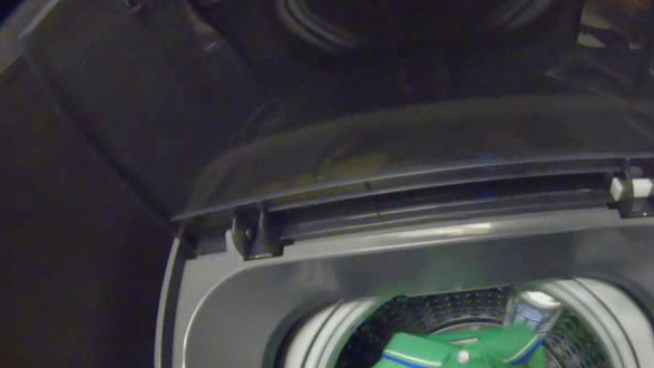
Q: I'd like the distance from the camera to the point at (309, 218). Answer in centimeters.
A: 21.4 cm.
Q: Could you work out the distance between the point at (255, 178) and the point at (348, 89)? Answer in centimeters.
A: 7.9 cm.
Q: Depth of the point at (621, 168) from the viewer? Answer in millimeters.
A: 145 mm.
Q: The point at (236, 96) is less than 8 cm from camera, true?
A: Nope.
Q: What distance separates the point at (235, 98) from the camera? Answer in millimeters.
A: 159 mm.
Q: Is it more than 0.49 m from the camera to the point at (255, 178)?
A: Nope.
